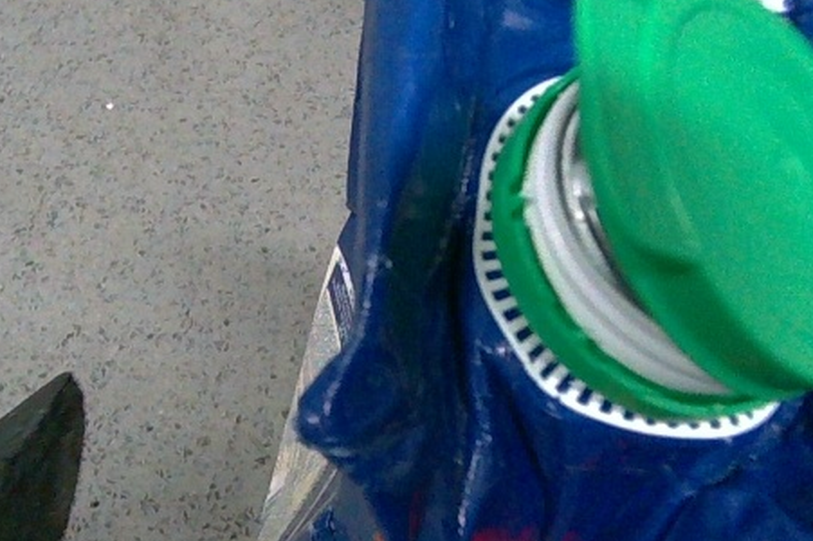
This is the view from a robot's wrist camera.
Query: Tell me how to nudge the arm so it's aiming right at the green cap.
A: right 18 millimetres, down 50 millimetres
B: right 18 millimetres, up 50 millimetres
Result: B: right 18 millimetres, up 50 millimetres
